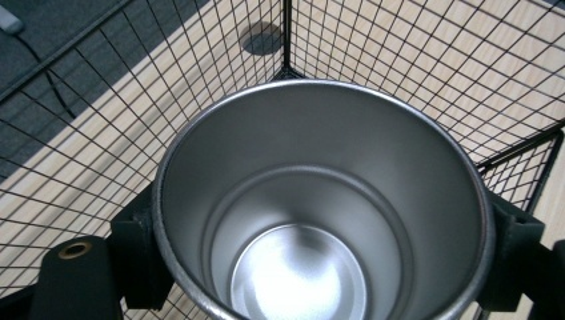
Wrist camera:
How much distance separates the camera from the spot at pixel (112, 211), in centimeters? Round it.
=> Estimated at 25 cm.
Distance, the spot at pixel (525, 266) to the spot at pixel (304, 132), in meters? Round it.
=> The distance is about 0.07 m.
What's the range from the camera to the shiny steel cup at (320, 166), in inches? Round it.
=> Somewhere near 4 in.
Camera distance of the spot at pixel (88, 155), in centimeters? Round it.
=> It's 27 cm away.
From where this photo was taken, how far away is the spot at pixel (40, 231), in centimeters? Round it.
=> Its depth is about 25 cm.
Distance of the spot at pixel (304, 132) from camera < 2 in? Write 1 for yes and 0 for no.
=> 0
